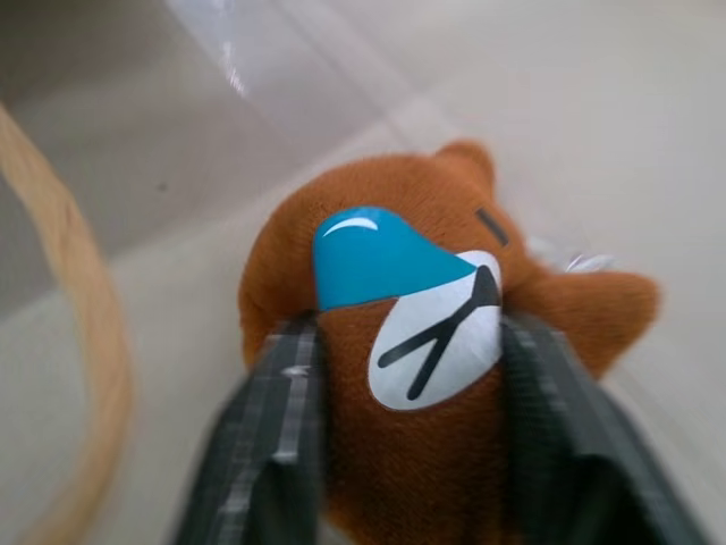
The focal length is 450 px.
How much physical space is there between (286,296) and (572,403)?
0.060 metres

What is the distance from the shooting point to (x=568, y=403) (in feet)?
0.213

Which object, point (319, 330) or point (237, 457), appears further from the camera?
point (319, 330)

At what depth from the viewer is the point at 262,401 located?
0.221 feet

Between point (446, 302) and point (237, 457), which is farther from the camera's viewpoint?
point (446, 302)

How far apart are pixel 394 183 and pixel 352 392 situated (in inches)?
1.89

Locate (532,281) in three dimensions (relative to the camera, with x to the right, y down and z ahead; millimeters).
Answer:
(40, 2, 102)

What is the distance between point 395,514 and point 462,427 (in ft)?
0.064

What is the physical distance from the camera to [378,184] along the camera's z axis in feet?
0.332

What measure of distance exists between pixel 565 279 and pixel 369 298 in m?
0.049

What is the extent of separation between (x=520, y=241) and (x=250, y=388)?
7.1 cm

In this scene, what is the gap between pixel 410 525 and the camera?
77 mm

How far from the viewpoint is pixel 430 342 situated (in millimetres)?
80

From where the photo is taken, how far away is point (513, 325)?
0.085 metres

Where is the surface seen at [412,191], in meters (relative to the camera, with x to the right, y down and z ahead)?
(0.012, -0.018, 0.100)

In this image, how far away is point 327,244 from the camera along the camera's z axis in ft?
0.307

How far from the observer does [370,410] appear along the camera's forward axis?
0.256 ft

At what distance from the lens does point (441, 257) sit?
0.091m

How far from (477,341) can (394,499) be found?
0.031 m

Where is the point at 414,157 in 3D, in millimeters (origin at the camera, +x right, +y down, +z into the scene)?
(14, -28, 108)
